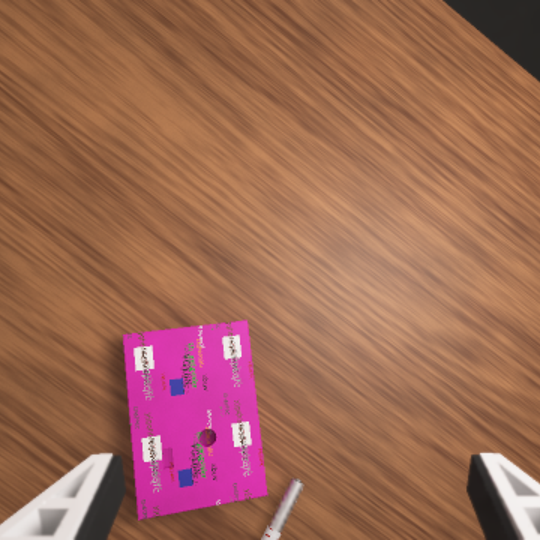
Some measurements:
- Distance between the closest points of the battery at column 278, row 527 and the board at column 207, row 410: 1.3cm
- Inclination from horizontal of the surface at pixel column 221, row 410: 0°
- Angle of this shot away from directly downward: 13°
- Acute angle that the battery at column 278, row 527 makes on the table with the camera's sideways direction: 61°
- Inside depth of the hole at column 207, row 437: 1.0cm
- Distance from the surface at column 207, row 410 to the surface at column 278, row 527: 9.2cm
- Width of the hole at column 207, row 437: 1.1cm
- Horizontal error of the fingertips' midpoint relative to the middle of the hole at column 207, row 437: 2.7cm
